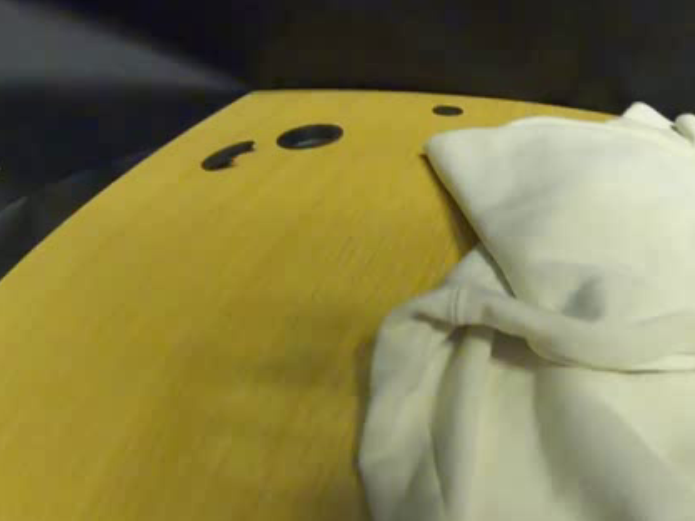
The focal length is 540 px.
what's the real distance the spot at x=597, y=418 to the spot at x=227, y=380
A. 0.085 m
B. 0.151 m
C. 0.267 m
B
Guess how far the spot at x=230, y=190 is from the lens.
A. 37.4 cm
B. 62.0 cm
A
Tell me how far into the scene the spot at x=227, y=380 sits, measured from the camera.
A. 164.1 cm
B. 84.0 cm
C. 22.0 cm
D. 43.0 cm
C
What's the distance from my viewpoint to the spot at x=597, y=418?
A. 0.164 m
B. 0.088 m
A
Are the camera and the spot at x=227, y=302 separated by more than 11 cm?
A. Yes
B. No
A
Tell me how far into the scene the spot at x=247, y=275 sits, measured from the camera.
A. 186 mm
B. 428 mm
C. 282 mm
C
